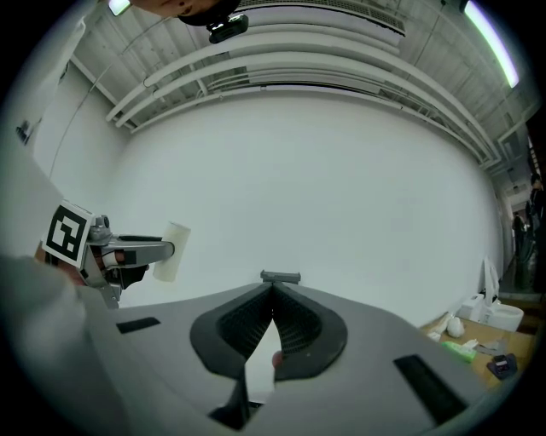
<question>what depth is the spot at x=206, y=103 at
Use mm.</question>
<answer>The camera is 907 millimeters from the spot at x=206, y=103.</answer>
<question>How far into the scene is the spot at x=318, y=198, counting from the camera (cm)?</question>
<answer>The camera is 61.2 centimeters from the spot at x=318, y=198.</answer>
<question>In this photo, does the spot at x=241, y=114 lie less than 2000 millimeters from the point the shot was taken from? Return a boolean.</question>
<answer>true</answer>
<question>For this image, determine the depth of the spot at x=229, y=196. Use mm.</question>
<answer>About 659 millimeters.</answer>
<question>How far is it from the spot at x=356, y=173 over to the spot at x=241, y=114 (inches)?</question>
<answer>The distance is about 35.0 inches.</answer>
